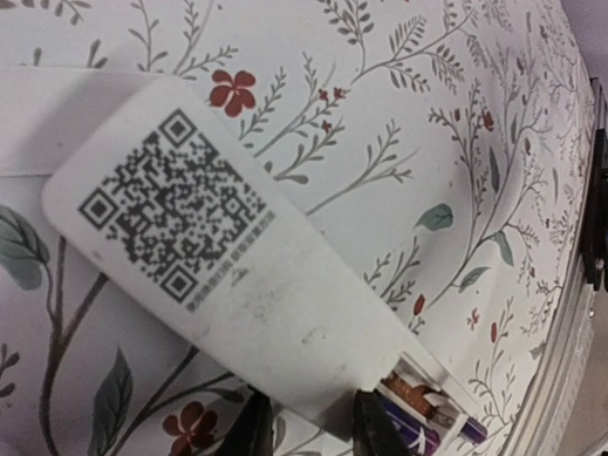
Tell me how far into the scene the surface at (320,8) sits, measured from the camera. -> Depth: 4.7 in.
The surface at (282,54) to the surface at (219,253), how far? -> Roughly 2.6 in.
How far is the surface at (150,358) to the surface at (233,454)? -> About 1.2 in apart.
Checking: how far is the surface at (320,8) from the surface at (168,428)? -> About 5.2 in, straight-line.
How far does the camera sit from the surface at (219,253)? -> Close to 2.9 in.
